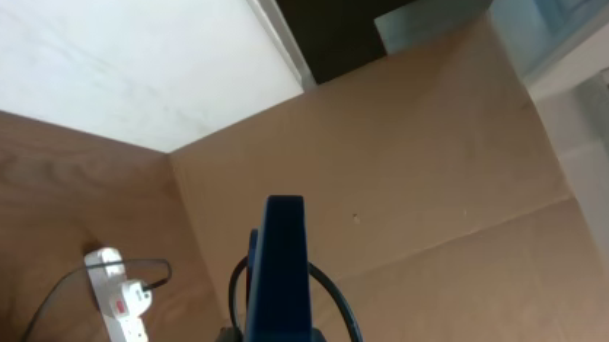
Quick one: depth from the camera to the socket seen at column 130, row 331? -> 0.653 metres
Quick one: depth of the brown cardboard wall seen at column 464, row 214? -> 0.987 metres
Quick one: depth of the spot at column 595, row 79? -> 3.272 metres
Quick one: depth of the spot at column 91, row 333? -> 0.611 metres
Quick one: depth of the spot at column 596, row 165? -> 3.271 metres
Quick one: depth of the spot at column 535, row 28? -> 3.346 metres
